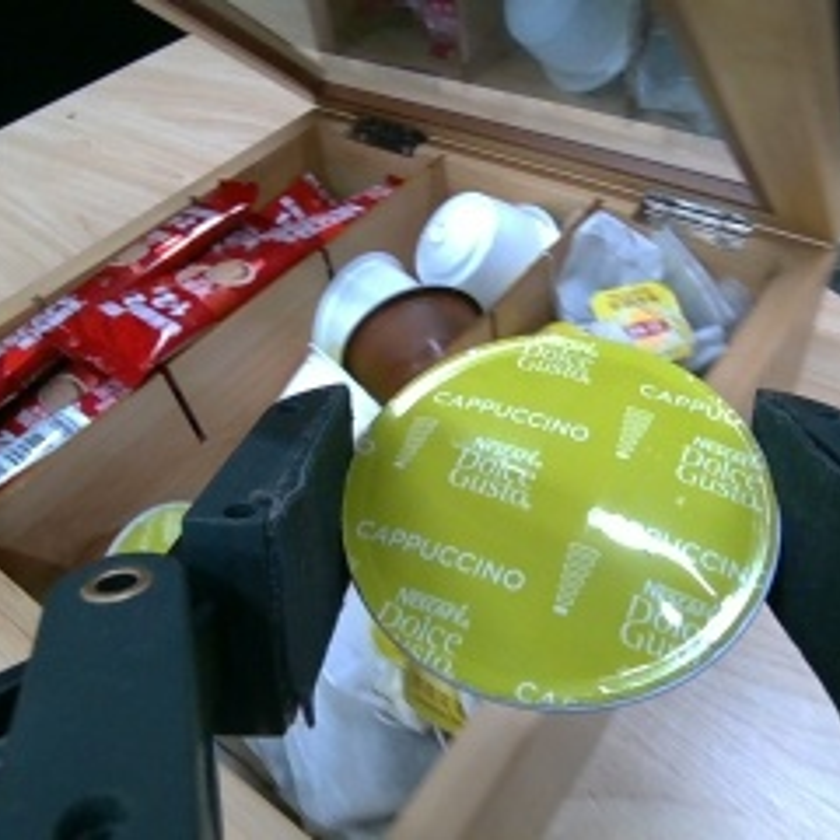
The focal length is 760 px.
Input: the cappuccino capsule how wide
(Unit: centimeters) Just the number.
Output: 4.8
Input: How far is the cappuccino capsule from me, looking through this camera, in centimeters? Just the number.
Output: 8.4
